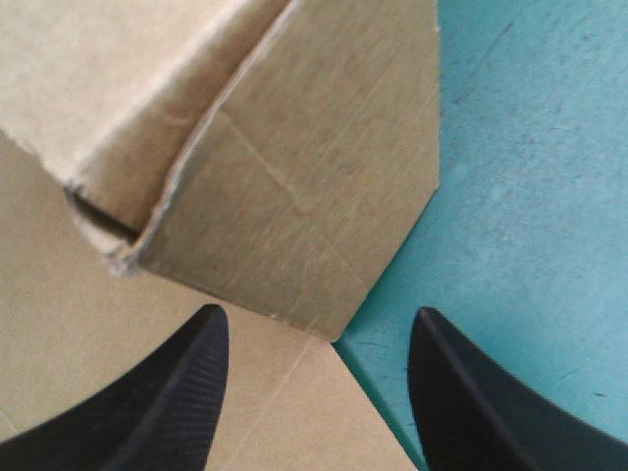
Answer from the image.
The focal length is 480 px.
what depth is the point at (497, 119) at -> 25.0 cm
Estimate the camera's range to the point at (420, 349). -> 10.9 cm
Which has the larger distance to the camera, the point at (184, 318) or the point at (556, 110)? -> the point at (184, 318)
